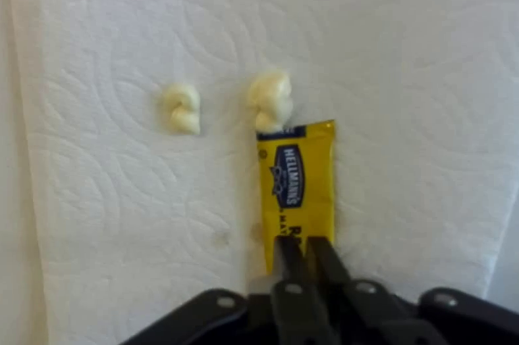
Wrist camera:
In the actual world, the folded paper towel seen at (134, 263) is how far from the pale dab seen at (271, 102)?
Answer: approx. 8.6 cm
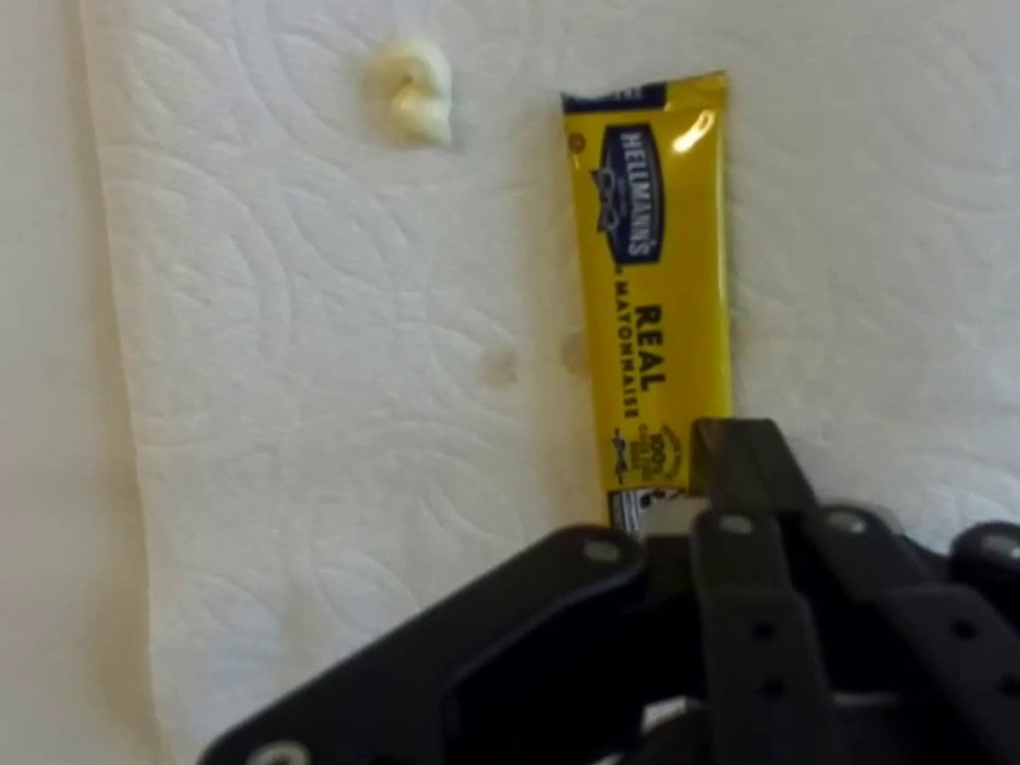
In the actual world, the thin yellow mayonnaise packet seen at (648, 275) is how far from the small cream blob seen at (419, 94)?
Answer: approx. 5.2 cm
